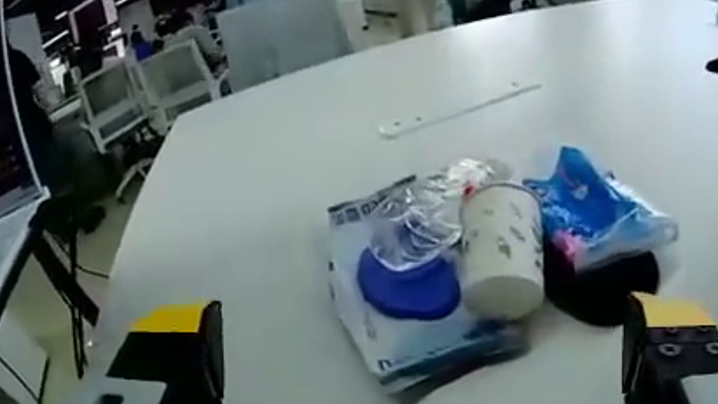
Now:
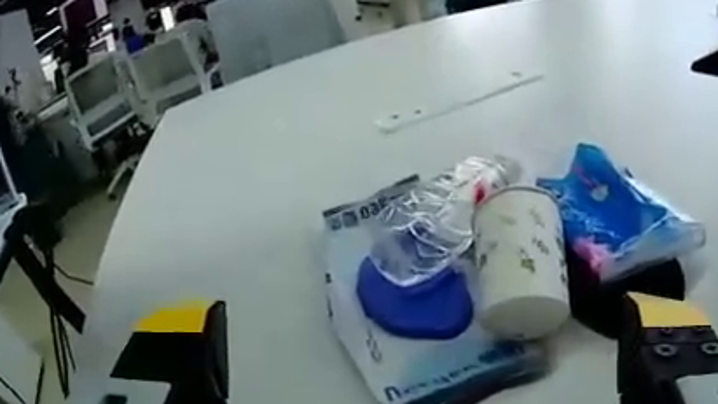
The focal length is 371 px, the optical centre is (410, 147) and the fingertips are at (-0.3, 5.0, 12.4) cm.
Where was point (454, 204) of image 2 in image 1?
[446, 200]
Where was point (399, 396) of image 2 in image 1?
[390, 366]
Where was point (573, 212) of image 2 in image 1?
[555, 208]
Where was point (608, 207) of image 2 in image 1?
[587, 204]
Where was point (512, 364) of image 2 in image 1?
[491, 341]
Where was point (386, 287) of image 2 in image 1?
[384, 274]
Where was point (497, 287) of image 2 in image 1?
[475, 269]
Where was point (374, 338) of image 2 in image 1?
[371, 318]
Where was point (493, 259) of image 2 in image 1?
[474, 246]
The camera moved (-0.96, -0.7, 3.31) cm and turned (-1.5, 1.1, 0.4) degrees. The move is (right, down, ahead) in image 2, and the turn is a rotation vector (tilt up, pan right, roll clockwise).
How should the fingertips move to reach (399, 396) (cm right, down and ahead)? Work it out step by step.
Same point in image 1: (390, 366)
Lens distortion: too large to triangulate
Depth ≈ 17.6 cm
Right of the camera ≈ -0.7 cm
Down from the camera ≈ 14.1 cm
From the fingertips = (right, down, depth) − fingertips = (-0.7, 14.1, 17.6) − (-0.3, 5.0, 12.4) = (-0.4, 9.1, 5.2) cm
Between the fingers? no
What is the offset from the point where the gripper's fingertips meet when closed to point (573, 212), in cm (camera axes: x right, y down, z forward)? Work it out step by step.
Same point in image 1: (555, 208)
Lens distortion: too large to triangulate
Depth ≈ 26.6 cm
Right of the camera ≈ 12.7 cm
Down from the camera ≈ 5.0 cm
From the fingertips = (right, down, depth) − fingertips = (12.7, 5.0, 26.6) − (-0.3, 5.0, 12.4) = (13.0, 0.0, 14.2) cm
Between the fingers? no
